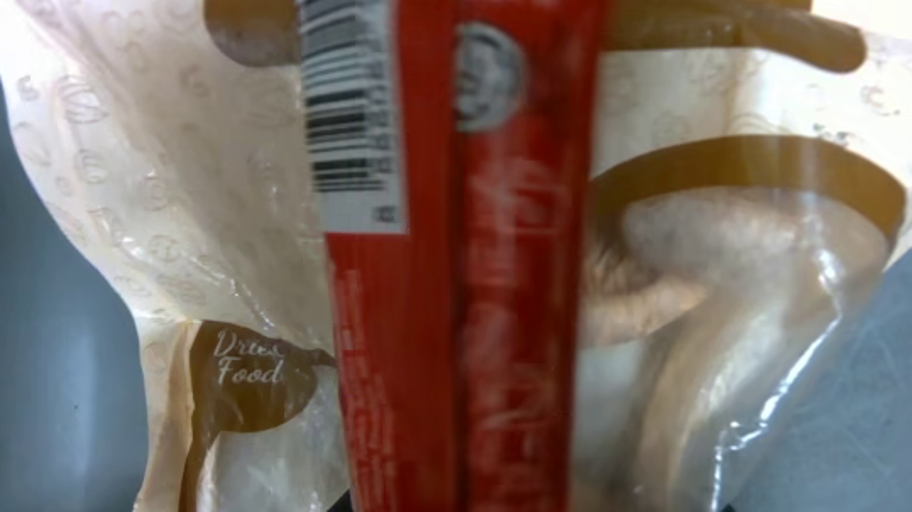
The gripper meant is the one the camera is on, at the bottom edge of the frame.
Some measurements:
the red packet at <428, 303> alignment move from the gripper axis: 0.9 cm to the left, 4.5 cm up
